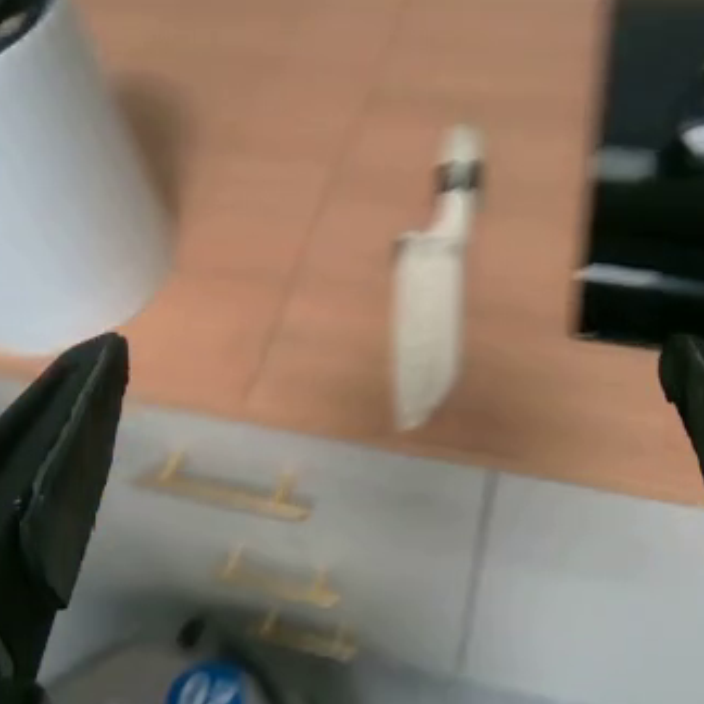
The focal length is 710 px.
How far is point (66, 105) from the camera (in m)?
0.38
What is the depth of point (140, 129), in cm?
59.8
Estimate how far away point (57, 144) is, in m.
0.38
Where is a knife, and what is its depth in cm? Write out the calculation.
Position in the image: (431, 283)
Opposite edges: (395, 273), (464, 281)
Apparent span = √((464 - 395)² + (281 - 273)²) = 69 px
Actual span ≈ 4.6 cm
Depth = focal length × actual span / apparent span = 710 × 4.6 / 69 = 47.3 cm
